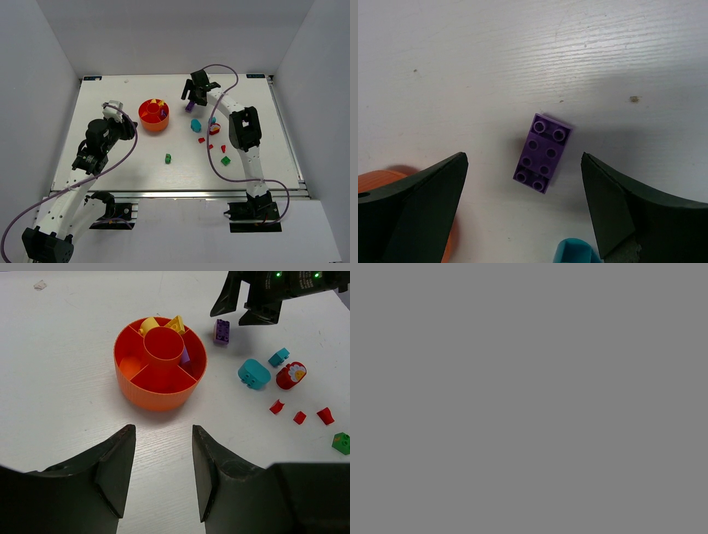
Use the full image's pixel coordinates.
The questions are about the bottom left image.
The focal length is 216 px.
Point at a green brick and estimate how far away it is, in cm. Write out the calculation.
Location: (342, 442)
Opposite edges: (340, 432), (340, 452)
Span in pixels = 452 - 432 = 20 px
Physical span ≈ 3.9 cm
Depth = focal length · physical span / span in pixels = 216 · 3.9 / 20 = 42.1 cm
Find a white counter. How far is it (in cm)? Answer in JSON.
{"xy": [66, 337], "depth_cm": 43.2}
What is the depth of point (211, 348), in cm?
48.6
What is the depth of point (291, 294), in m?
0.33
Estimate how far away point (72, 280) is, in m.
0.49
